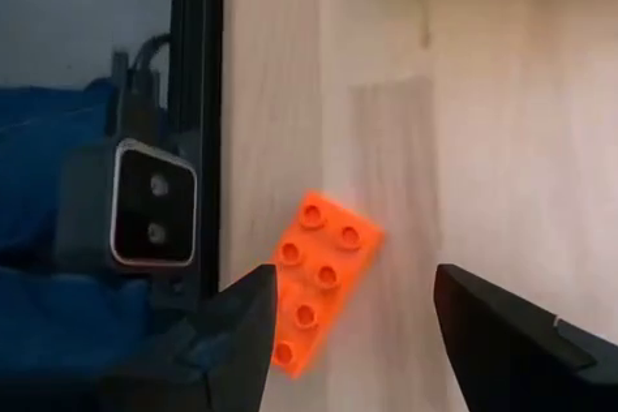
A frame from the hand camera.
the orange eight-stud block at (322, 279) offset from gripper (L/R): Left: 11 millimetres
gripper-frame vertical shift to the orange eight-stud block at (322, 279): Down: 23 millimetres
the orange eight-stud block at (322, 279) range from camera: 158 millimetres
